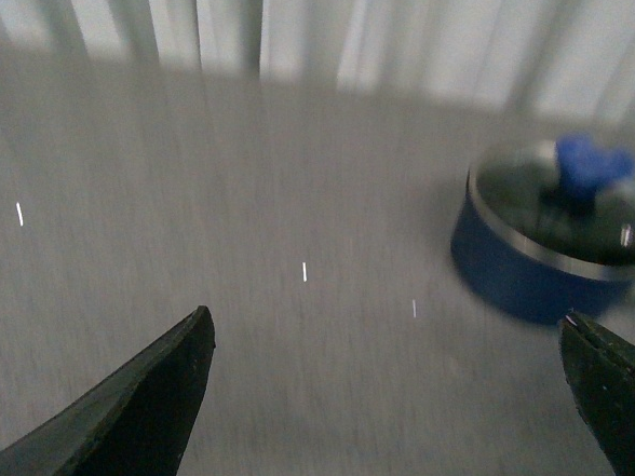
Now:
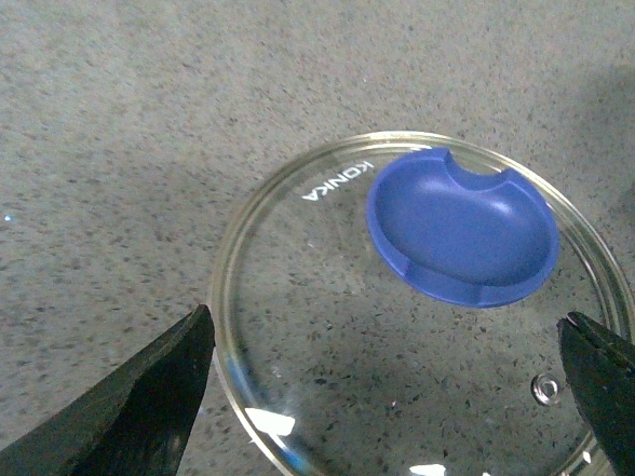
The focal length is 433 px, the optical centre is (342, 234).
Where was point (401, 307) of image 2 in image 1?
[334, 290]
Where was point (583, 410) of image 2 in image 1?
on the gripper
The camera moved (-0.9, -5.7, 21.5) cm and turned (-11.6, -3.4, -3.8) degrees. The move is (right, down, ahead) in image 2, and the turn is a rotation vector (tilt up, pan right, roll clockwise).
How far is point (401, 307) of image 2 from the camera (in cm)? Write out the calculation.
Same point in image 1: (334, 290)
Lens distortion: small
Without the rotation = (334, 290) rotated by (11.6, 3.4, 3.8) degrees = (359, 202)
Shift in y = 202 - 307 = -105 px
Pixels from centre = 202 - 234 = -32 px
Depth = (focal length * move down - pixels from centre * move ahead) / shift = (433 * (-5.7) - (-32) * 21.5) / (-105) = (-2468.1 - (-688)) / (-105) = -1780.1 / (-105) = 17.0 cm
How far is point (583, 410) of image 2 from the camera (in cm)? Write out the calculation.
Same point in image 1: it moves with the camera, so can't triangulate
Depth by eye: about 9.2 cm
